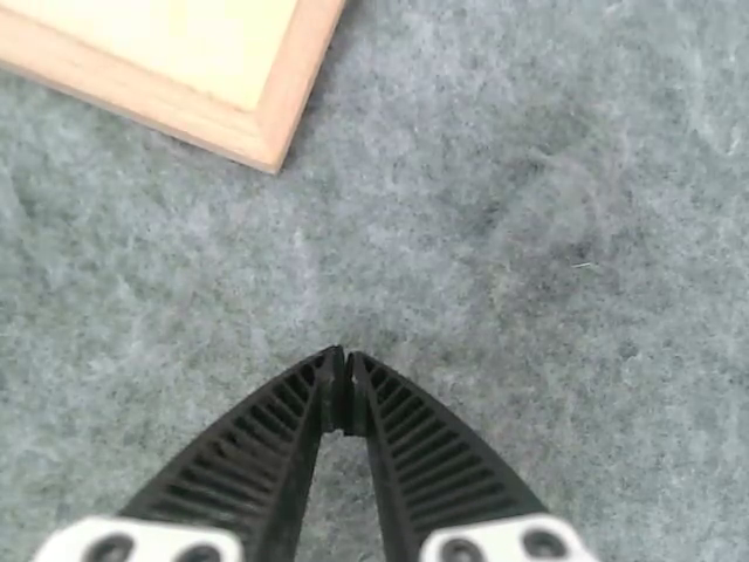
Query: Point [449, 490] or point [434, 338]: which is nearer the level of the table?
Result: Point [434, 338].
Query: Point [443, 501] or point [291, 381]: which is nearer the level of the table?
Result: Point [291, 381].
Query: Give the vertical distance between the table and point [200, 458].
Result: 3.9 cm.
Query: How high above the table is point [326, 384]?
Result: 2.3 cm.
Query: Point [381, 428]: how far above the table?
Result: 3.4 cm.
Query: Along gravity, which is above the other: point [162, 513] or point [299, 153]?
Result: Point [162, 513].
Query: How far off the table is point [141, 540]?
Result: 5.8 cm.
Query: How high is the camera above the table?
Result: 13.3 cm.
